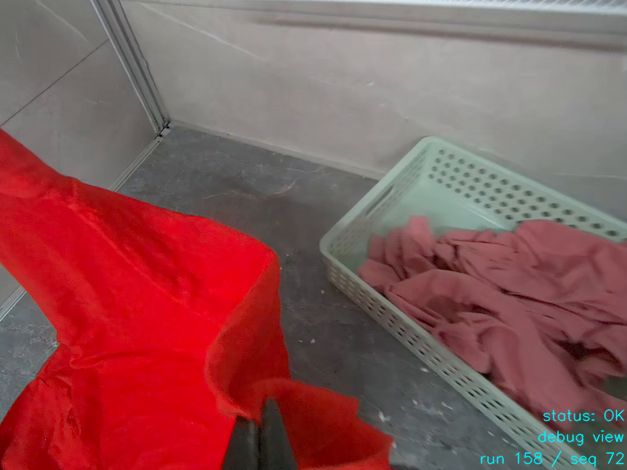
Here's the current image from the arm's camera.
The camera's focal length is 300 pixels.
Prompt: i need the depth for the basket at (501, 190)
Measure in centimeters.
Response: 46.5 centimeters

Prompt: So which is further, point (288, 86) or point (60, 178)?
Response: point (288, 86)

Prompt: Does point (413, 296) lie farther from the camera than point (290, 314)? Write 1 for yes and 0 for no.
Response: 0

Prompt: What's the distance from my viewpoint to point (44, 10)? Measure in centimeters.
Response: 43.4 centimeters

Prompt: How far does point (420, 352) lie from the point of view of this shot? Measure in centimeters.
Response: 38.3 centimeters

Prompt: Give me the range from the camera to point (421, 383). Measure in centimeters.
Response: 38.6 centimeters

